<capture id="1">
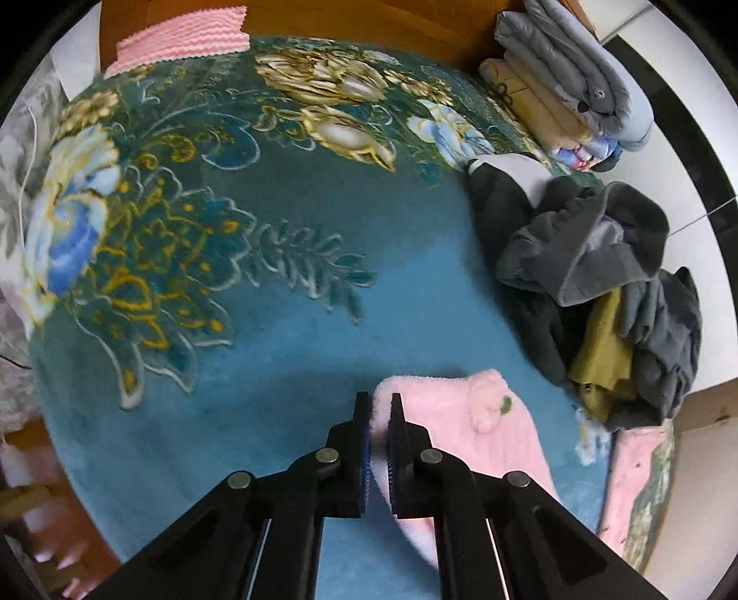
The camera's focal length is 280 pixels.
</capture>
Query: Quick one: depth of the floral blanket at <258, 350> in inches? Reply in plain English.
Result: Roughly 6.5 in.
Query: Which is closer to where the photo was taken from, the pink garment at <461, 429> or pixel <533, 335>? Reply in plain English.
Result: The pink garment at <461, 429> is closest.
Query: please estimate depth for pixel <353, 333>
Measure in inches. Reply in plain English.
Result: It's about 7.8 in away.
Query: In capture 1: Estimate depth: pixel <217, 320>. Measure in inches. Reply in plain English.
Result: Around 6.3 in.
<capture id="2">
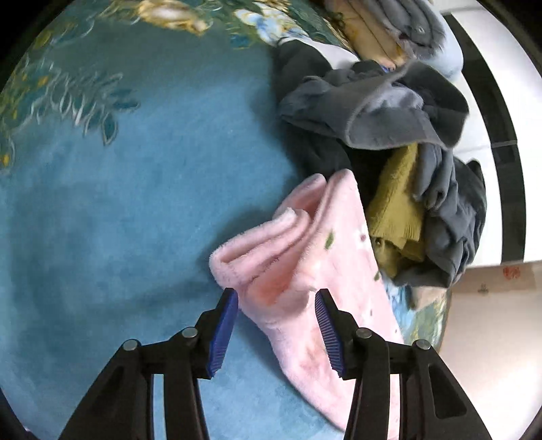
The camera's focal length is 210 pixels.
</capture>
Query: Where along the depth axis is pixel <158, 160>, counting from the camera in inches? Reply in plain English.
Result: It's roughly 4.8 in from the lens.
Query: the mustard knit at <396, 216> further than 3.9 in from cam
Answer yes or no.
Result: Yes.
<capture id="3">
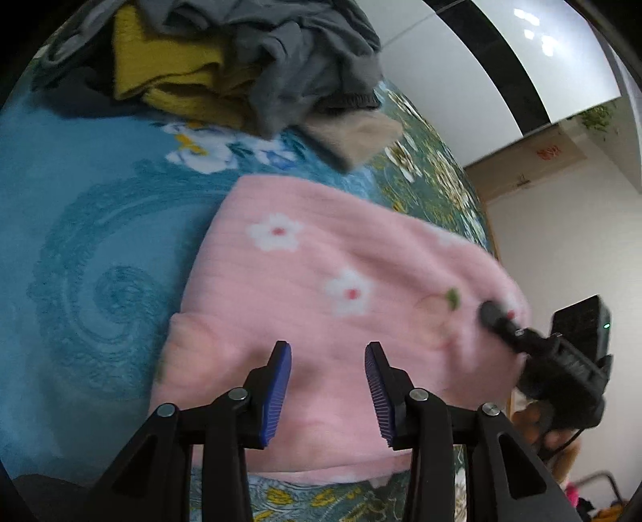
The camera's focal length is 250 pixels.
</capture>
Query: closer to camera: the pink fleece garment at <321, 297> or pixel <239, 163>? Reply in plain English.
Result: Looks like the pink fleece garment at <321, 297>.
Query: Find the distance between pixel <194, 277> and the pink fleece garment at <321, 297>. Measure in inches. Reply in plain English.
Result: They're about 3.3 in apart.
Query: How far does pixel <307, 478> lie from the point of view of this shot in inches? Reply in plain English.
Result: Estimated at 5.7 in.
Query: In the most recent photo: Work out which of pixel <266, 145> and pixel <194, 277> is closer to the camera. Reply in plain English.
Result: Pixel <194, 277> sits closer.
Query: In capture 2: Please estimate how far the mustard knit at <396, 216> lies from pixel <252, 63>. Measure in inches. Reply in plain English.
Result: ~10.4 in
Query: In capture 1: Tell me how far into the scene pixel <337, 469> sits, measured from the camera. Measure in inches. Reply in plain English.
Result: That's 3.0 in.
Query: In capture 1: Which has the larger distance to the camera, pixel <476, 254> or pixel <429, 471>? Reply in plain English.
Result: pixel <476, 254>
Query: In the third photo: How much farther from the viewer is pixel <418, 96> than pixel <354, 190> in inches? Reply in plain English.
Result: 31.0 in more distance.
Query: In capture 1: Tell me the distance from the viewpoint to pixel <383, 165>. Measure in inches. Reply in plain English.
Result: It's 10.7 in away.
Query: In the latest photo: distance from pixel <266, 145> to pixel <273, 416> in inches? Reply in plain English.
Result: Straight line: 11.6 in.
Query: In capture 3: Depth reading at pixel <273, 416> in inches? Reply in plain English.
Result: Around 3.1 in.
